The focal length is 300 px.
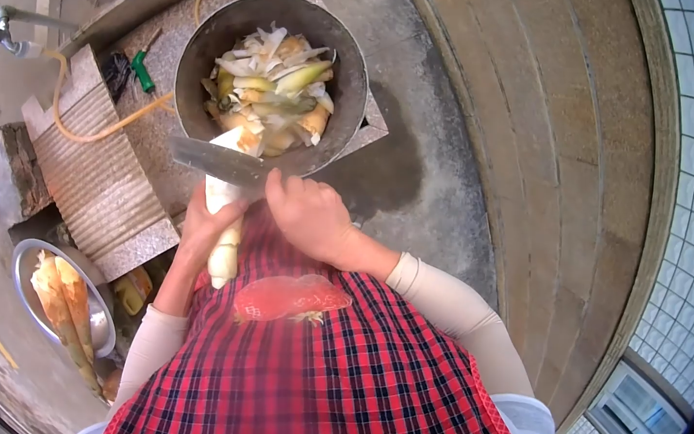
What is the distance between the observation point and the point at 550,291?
48.12 inches

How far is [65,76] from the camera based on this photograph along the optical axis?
1.335ft

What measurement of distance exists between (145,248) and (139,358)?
360 mm

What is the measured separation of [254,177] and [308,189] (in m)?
0.066

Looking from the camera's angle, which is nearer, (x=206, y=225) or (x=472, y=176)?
(x=206, y=225)

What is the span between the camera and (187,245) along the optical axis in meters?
0.331

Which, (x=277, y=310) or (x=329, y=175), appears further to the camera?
(x=329, y=175)

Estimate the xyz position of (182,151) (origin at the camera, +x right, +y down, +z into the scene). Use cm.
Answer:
(-18.3, -7.3, 29.3)

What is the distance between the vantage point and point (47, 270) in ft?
1.410

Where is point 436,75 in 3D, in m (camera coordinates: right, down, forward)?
(0.447, -0.648, 1.263)

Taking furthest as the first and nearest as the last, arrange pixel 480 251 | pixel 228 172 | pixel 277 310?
1. pixel 480 251
2. pixel 228 172
3. pixel 277 310

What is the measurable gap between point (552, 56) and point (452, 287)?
2.946 ft

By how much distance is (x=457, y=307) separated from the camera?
0.329 m

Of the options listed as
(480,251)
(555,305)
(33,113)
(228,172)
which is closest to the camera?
(228,172)

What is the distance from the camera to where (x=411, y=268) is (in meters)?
0.345

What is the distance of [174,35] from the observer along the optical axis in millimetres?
585

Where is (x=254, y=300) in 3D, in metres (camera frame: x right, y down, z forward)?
(-0.095, 0.091, 0.300)

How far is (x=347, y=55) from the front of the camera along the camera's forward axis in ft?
1.534

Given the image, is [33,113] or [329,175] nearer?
[33,113]

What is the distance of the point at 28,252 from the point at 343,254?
791 mm

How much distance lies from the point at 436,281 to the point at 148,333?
36.1cm

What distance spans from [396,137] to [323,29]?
884 mm

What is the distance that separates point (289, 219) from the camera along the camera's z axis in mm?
328
